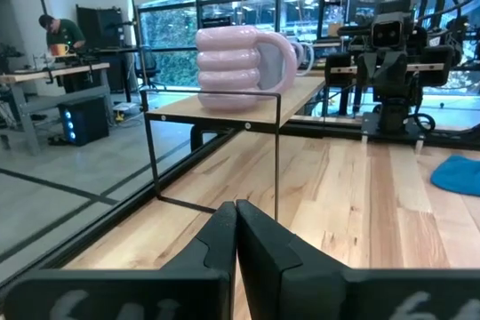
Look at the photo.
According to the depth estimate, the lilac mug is 0.370 m from the camera.
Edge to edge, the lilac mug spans 0.079 m.
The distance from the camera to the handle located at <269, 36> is 0.359 m.
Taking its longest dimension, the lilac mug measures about 0.127 m.
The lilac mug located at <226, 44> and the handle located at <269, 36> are 0.055 m apart.
